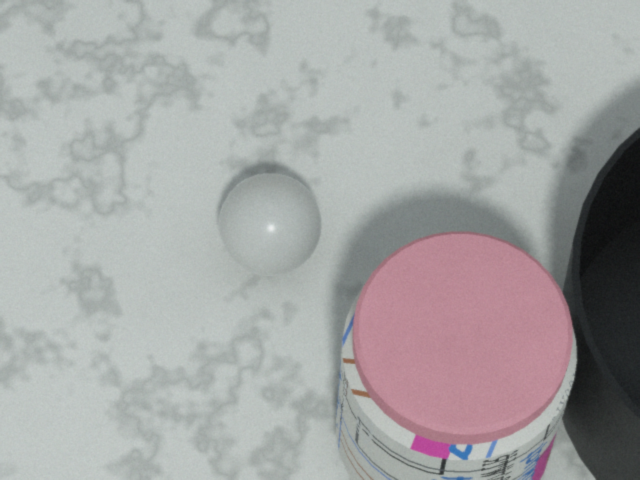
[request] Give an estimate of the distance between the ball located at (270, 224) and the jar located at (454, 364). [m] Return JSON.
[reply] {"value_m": 0.132}
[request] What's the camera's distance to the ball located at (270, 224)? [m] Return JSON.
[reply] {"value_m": 1.035}
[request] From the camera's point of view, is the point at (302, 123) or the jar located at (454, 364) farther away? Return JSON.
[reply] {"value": "point at (302, 123)"}
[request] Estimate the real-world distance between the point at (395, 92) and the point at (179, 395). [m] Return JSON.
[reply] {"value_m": 0.169}
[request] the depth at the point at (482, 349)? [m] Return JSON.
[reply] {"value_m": 0.939}
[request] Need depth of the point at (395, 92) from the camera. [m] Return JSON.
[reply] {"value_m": 1.108}
